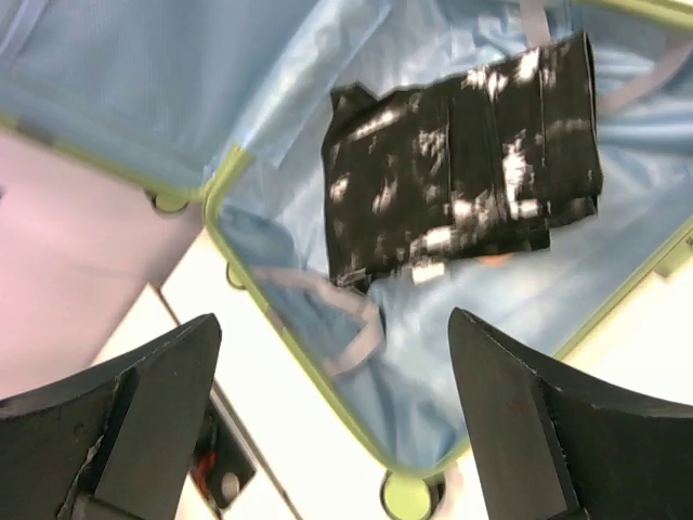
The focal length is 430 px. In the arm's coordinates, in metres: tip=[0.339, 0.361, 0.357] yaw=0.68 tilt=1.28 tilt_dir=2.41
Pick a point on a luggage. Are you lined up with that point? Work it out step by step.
Luggage: pixel (196, 100)
Going straight down, the gripper lands at: (509, 387)
Offset right in the picture: about -0.264 m
Offset up in the picture: about 0.316 m
Picture right, in the arm's axes = (cos(yaw), sin(yaw)) = (cos(0.68), sin(0.68)) = (0.778, 0.629)
Picture up, in the arm's axes = (-sin(yaw), cos(yaw)) = (-0.629, 0.778)
Move = offset right * picture right + offset up * picture up = -0.264 * (0.778, 0.629) + 0.316 * (-0.629, 0.778) = (-0.404, 0.080) m
Target = tip + move = (0.339, 0.361) + (-0.404, 0.080) = (-0.065, 0.441) m
Length of the move = sqrt((-0.404)^2 + 0.080^2) = 0.412 m
Lined up (within 0.02 m)? 0.412 >= 0.02, so no
